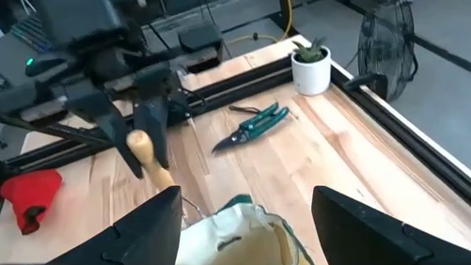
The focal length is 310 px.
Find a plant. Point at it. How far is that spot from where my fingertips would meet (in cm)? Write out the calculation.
Where the fingertips would meet: pixel (253, 196), depth ~ 10.9 cm
Plant: pixel (310, 54), depth ~ 59.4 cm
Ahead = object depth - fingertip depth = 59.4 - 10.9 = 48.5 cm
Right of the fingertips ~ 15.8 cm
Down from the fingertips ~ -19.5 cm
Total distance = sqrt(ahead**2 + right**2 + down**2) = sqrt(48.5**2 + 15.8**2 + (-19.5)**2) = 54.6 cm
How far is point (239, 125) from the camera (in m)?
0.604
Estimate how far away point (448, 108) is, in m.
1.621
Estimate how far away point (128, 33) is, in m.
0.227
